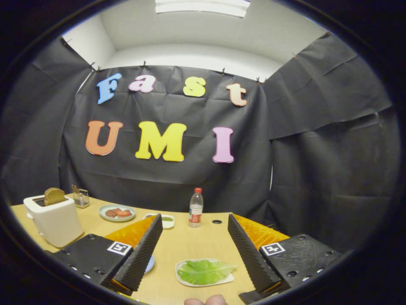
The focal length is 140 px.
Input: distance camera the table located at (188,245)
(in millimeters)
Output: 401 millimeters
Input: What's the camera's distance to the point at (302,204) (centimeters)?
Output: 63.6 centimeters
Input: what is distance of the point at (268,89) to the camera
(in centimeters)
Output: 107.1 centimeters
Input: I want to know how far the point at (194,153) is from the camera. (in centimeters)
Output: 100.4 centimeters
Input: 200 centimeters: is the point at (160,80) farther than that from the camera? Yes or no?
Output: no
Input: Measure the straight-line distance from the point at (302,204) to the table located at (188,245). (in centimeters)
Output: 74.2 centimeters
